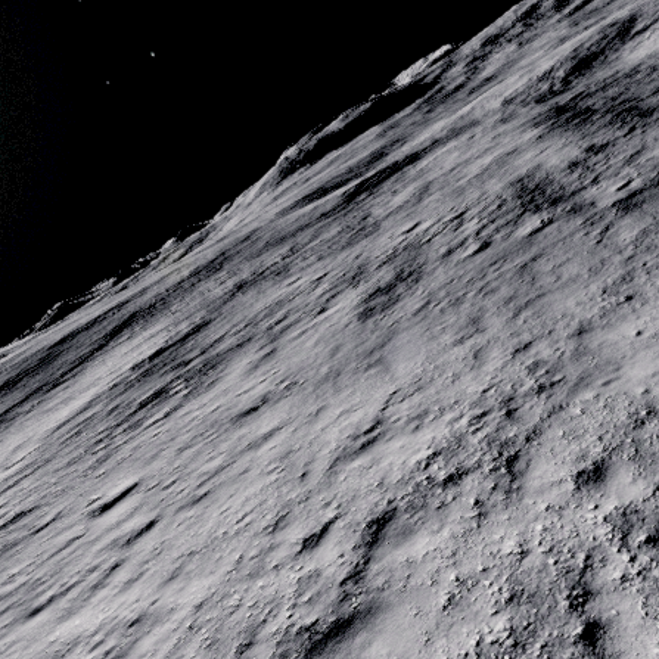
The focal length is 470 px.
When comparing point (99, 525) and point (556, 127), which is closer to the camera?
point (99, 525)

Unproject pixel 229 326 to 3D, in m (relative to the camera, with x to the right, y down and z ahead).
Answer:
(-6.09, -0.21, 27.67)

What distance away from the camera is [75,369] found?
41.7m

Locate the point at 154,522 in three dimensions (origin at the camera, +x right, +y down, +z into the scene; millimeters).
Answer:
(-4180, 4536, 10979)

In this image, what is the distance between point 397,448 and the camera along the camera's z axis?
9.28m

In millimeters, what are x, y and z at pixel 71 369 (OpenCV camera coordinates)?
(-24737, 3800, 42704)

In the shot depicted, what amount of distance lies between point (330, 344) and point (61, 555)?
33.1 ft

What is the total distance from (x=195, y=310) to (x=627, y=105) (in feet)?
101

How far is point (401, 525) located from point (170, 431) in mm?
11642

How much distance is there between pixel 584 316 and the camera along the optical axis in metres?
10.7

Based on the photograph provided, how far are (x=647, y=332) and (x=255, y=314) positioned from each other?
66.9 ft

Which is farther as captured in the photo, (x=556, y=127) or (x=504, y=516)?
(x=556, y=127)

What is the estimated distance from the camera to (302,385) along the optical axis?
48.2ft

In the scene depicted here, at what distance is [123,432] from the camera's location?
768 inches

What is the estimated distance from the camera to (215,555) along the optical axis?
8.72 metres

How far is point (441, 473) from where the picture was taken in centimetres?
805

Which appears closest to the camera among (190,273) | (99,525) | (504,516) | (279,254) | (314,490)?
(504,516)

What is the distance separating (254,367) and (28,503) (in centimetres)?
989

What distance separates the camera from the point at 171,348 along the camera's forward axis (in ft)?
99.3

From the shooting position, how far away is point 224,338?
84.4ft

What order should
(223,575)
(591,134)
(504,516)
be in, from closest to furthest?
(504,516) < (223,575) < (591,134)

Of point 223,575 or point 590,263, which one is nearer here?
point 223,575

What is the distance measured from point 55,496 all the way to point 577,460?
16.7 meters
